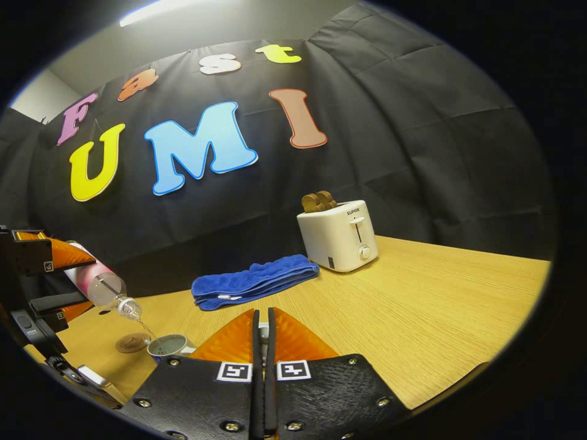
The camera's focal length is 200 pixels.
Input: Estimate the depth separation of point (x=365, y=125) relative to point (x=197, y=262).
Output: 10.0 centimeters
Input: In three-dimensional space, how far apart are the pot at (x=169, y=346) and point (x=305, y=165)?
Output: 69.0 centimeters
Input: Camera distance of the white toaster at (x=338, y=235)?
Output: 41.7 centimeters
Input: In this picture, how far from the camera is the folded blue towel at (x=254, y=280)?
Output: 45.5 centimeters
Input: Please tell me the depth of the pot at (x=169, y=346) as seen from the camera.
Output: 15.1 centimeters
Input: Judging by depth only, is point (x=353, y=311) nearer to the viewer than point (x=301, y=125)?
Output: yes
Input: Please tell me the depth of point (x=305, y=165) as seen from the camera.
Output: 68.2 centimeters
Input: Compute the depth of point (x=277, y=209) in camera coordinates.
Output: 64.6 centimeters
